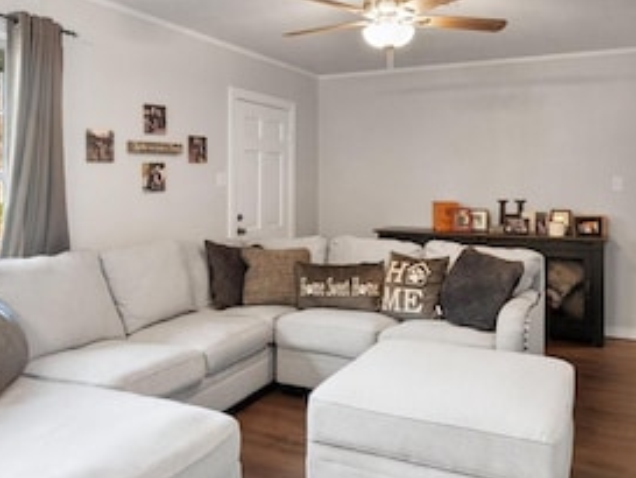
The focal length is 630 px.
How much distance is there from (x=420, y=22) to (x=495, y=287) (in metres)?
1.56

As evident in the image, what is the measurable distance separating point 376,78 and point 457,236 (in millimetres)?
1799

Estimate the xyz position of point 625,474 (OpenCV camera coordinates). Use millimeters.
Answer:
(1368, 1035, 2865)

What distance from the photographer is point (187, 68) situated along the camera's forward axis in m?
4.53

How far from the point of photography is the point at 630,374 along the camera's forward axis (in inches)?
168

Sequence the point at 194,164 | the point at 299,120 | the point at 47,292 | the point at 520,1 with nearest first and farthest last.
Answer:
the point at 47,292, the point at 520,1, the point at 194,164, the point at 299,120

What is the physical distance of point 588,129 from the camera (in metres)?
5.20

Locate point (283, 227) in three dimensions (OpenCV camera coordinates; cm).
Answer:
(-32, -13, 585)

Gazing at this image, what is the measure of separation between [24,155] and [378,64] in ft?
11.1

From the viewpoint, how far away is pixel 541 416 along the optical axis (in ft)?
7.18

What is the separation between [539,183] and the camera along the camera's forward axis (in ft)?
17.9

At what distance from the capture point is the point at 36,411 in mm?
2207

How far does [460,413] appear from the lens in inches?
88.3

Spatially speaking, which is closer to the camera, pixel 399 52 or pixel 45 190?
pixel 45 190

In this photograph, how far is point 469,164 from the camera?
18.7 ft

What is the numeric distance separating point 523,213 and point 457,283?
201 cm

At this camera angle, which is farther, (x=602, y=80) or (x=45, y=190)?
(x=602, y=80)

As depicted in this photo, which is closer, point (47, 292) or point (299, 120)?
point (47, 292)

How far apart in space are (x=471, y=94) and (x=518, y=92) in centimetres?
41

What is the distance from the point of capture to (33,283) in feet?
9.97

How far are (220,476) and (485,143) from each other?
4273mm

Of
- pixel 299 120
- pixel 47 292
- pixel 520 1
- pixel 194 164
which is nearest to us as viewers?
pixel 47 292

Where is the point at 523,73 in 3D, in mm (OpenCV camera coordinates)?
(1793, -1457, 5388)
